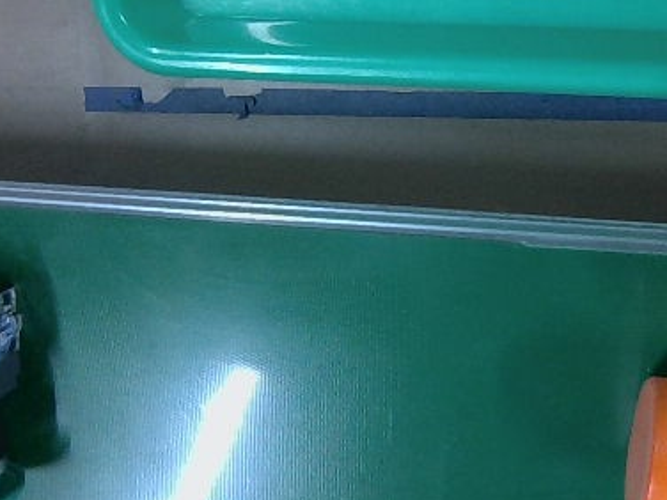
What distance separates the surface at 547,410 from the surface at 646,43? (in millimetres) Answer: 129 millimetres.
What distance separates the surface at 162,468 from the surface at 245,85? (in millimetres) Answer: 144 millimetres.
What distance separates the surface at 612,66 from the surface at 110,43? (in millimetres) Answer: 194 millimetres.
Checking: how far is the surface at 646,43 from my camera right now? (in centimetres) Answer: 27.1 centimetres.
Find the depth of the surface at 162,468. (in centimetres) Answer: 29.8 centimetres.
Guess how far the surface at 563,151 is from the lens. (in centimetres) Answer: 29.9 centimetres.
